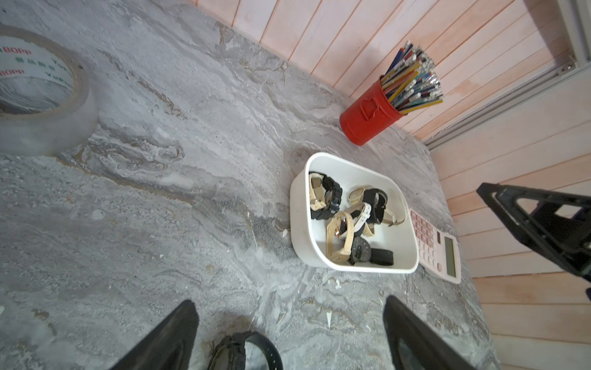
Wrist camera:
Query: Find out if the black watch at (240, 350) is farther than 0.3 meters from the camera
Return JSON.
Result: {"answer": false}
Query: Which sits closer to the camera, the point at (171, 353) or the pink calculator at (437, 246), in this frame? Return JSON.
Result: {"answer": "point at (171, 353)"}
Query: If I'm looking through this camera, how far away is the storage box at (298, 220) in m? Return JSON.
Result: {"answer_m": 0.282}
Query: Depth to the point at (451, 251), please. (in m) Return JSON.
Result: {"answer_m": 0.488}
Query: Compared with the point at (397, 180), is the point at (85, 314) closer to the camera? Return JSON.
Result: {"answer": true}
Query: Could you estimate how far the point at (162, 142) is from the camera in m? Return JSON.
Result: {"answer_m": 0.262}
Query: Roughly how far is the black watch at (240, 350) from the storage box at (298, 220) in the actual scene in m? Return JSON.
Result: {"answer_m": 0.146}
